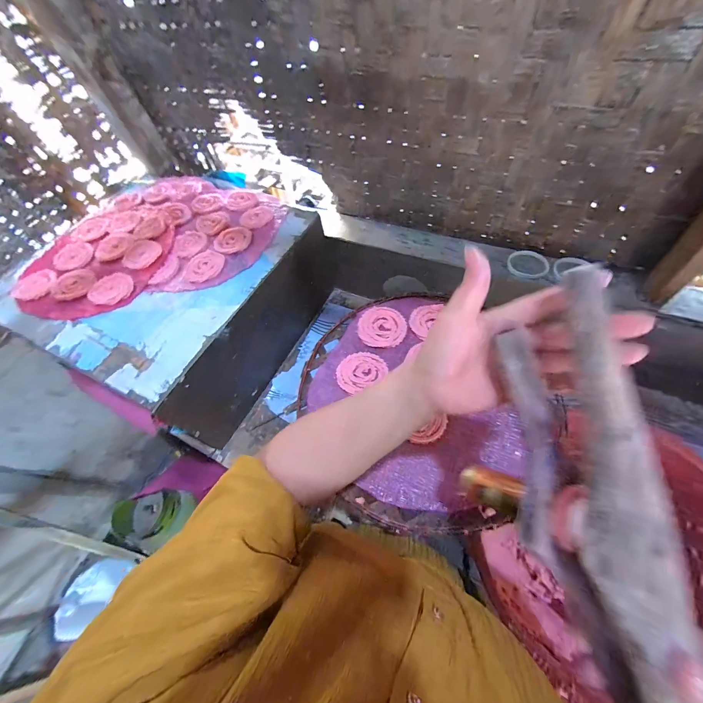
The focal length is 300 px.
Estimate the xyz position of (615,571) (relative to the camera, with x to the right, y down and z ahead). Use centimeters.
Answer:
(14.4, 12.0, 16.2)

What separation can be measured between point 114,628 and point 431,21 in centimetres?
80.8

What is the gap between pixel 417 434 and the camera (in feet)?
1.381

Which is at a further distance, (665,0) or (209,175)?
(209,175)

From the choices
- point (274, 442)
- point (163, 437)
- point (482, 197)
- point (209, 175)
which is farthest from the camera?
point (163, 437)

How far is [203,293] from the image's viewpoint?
59.6cm

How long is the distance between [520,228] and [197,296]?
74.3cm

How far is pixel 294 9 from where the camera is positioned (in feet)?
1.874

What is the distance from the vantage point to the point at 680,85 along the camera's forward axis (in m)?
0.423

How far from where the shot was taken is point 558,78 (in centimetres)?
46.3

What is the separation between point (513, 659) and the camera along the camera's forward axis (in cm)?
25.0

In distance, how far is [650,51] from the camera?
0.409 metres

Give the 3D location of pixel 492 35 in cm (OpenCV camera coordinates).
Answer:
(22.0, -49.5, 46.7)

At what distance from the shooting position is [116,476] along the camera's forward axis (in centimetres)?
123.5

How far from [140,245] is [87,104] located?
23.84 inches

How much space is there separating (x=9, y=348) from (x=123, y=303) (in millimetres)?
556

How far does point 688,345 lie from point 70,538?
1946mm

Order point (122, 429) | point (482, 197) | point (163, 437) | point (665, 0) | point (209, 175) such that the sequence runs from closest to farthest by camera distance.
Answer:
point (665, 0) → point (482, 197) → point (209, 175) → point (122, 429) → point (163, 437)

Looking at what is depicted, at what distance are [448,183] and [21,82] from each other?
1.118 m

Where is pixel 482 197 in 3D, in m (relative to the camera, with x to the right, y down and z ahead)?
(0.303, -0.355, 0.686)

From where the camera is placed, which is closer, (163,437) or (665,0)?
(665,0)

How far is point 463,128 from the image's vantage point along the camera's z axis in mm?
590

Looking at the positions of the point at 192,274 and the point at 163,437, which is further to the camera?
the point at 163,437
